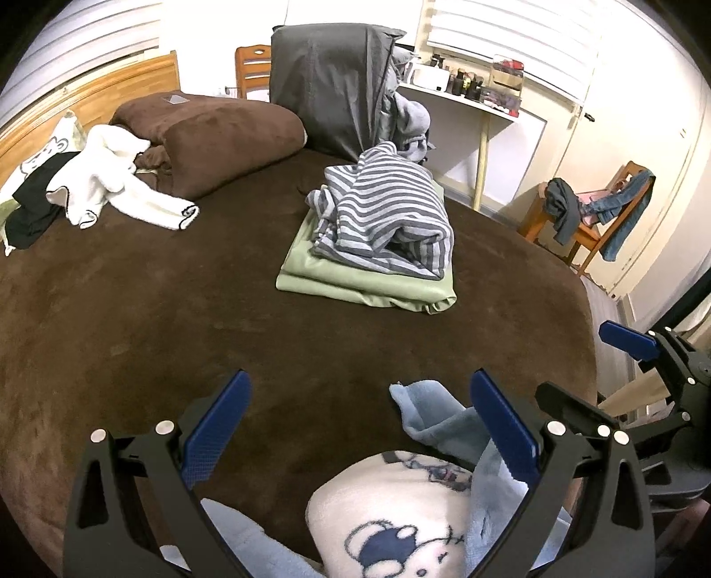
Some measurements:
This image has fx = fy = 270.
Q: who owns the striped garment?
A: Can't tell from the photo.
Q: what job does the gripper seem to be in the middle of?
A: It seems to be folding and stacking clothes on a bed.
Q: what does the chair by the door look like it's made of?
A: It looks like it's made of wood.
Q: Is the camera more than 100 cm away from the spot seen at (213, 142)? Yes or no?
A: No.
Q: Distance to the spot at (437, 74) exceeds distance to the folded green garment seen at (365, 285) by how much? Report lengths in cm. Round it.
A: 58 cm.
